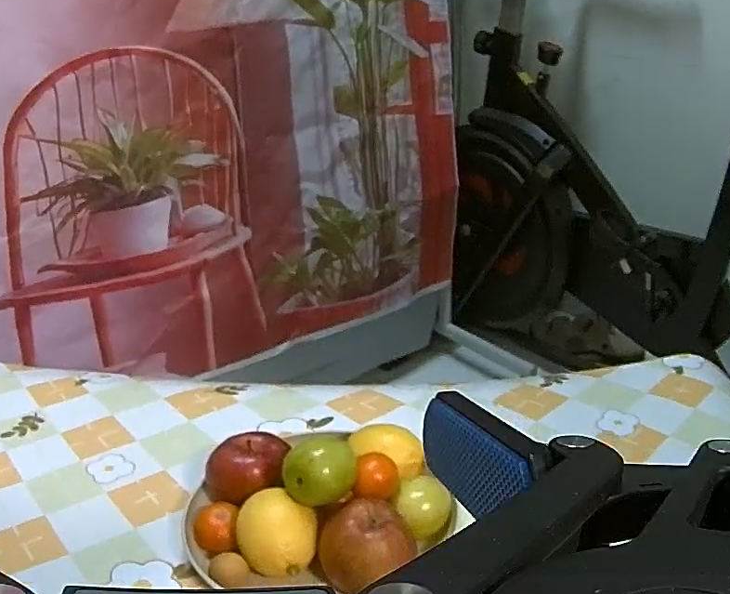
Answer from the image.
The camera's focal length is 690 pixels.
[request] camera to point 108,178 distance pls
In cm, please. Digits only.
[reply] 101.8
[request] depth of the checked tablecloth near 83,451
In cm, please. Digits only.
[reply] 58.3
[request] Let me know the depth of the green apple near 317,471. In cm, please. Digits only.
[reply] 44.3
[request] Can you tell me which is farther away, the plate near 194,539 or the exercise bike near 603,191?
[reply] exercise bike
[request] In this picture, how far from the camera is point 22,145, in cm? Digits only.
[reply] 91.3
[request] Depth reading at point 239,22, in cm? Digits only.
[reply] 107.6
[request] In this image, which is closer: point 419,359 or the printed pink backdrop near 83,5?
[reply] printed pink backdrop near 83,5
